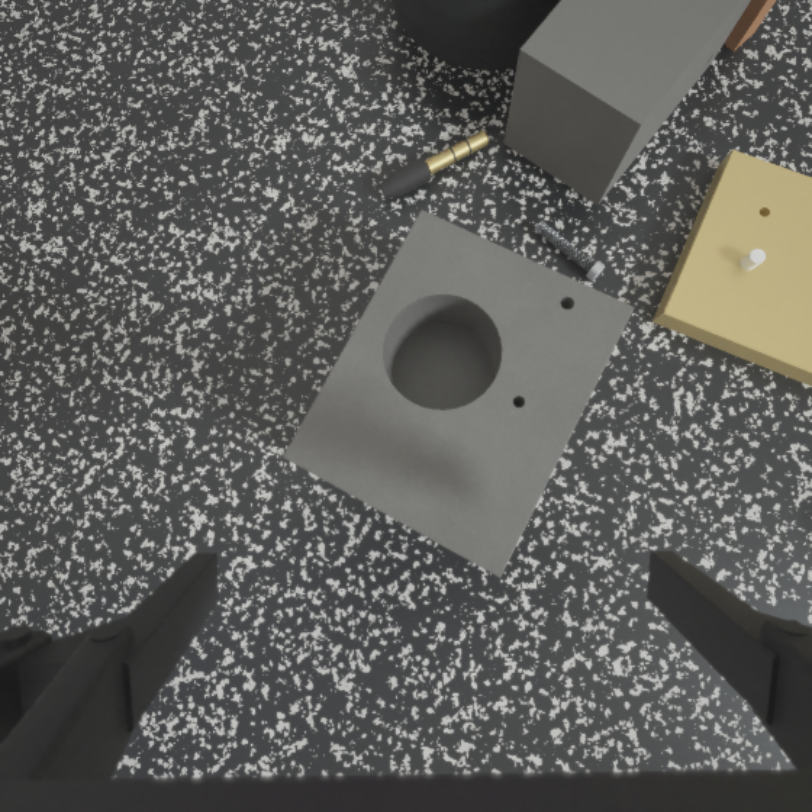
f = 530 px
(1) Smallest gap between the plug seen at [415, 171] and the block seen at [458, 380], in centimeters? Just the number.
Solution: 3.0
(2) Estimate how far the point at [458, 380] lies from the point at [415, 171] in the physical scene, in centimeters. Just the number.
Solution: 9.3
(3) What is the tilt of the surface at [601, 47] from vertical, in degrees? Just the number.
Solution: 90
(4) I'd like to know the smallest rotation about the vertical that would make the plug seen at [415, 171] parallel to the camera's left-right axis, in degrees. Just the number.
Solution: 28
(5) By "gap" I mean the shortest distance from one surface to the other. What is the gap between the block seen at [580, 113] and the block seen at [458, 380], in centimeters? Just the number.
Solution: 5.5
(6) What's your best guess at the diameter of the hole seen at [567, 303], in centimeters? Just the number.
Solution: 0.5
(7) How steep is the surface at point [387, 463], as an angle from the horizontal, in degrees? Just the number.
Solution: 0
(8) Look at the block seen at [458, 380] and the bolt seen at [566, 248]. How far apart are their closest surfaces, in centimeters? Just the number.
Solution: 2.1
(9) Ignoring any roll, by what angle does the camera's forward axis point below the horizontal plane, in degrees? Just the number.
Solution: 80
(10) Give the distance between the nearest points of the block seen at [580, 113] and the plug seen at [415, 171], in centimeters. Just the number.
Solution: 0.8
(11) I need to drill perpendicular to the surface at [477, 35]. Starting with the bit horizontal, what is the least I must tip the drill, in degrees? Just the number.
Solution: 2
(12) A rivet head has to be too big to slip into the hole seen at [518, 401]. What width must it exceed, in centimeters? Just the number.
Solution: 0.4
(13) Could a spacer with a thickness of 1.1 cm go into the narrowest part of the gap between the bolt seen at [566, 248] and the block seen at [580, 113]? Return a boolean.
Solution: True
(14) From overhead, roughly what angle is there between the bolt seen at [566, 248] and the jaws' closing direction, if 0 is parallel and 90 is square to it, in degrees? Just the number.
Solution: 43
